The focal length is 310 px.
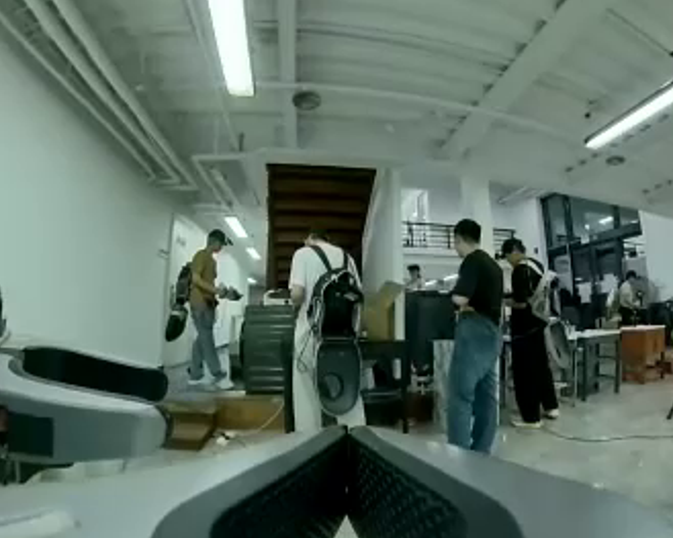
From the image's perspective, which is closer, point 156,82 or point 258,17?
point 258,17

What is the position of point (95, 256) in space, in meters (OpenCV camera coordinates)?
(-1.998, -0.120, 2.252)

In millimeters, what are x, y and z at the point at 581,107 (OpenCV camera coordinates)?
(2170, -1487, 2174)

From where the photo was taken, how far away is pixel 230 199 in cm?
397.7

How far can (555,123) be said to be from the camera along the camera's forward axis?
2482mm

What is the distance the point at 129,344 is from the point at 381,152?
122.77 inches

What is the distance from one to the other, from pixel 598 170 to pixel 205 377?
5228 mm

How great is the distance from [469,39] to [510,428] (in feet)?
9.962

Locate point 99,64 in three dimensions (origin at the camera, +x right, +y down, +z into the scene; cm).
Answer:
(-142.9, -123.4, 145.1)

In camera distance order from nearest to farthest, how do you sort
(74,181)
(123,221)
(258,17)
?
(258,17) < (74,181) < (123,221)

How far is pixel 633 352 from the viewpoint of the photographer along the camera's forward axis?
120.26 inches

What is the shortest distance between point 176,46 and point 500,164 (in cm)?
327.7

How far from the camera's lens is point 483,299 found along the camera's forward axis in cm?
176.6

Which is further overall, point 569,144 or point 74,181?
point 569,144

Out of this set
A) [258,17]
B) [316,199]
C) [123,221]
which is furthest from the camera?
[316,199]

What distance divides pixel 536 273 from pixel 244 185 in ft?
11.406

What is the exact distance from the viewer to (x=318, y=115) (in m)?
2.715

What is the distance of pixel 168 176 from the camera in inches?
124.31

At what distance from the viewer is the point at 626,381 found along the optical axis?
306.0cm

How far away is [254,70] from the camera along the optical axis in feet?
6.852

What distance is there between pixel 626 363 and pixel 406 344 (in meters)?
3.434

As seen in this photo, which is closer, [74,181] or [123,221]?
[74,181]

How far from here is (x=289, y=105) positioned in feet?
7.591
